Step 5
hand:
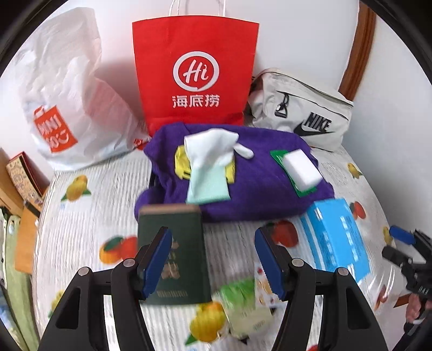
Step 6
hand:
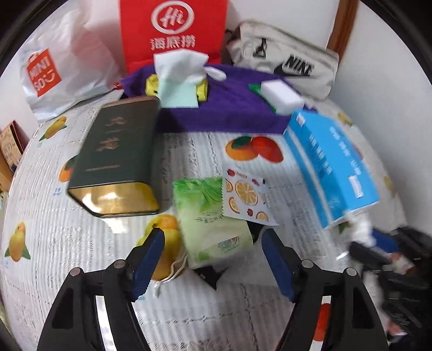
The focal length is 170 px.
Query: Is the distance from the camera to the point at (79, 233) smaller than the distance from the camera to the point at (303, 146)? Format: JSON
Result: {"answer": true}
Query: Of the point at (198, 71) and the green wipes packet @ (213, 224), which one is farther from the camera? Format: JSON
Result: {"answer": "point at (198, 71)"}
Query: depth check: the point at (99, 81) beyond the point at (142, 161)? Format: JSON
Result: {"answer": true}
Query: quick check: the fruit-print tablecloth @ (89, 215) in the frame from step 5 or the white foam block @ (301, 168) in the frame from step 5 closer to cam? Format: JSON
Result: {"answer": "fruit-print tablecloth"}
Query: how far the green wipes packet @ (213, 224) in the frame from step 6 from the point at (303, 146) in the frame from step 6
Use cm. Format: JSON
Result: {"answer_cm": 16.2}
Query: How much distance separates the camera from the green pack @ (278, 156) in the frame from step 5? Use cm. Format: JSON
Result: {"answer_cm": 34.9}
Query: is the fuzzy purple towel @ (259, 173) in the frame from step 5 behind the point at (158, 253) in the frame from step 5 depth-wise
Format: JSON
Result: {"answer": true}
